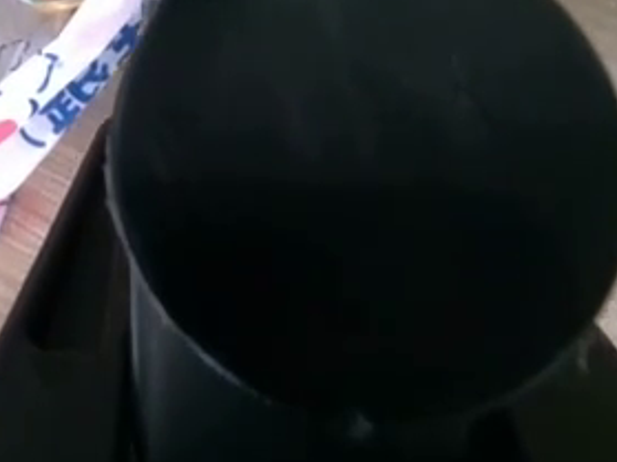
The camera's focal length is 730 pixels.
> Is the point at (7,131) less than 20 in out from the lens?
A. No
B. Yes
B
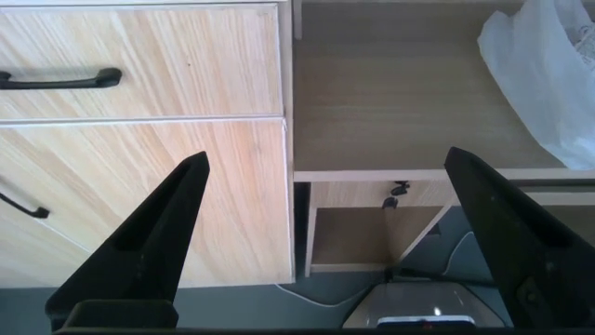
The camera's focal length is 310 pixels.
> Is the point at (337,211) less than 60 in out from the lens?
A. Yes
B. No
A
